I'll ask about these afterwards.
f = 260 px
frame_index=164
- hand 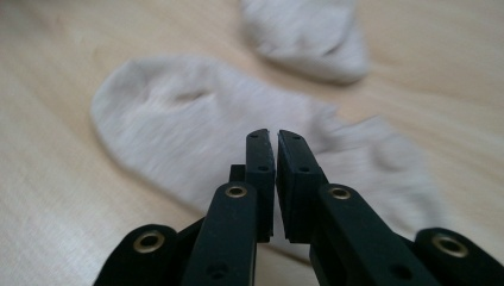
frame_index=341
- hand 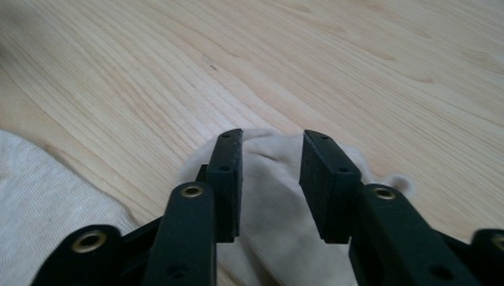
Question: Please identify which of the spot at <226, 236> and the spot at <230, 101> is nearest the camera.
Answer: The spot at <226, 236>

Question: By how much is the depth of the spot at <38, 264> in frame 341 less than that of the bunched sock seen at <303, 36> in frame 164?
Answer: 5.7 cm

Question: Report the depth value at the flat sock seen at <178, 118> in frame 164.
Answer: Roughly 14.0 cm

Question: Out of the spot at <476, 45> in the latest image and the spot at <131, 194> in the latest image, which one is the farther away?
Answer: The spot at <476, 45> in the latest image

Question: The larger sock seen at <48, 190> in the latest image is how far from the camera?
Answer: Roughly 12.0 cm

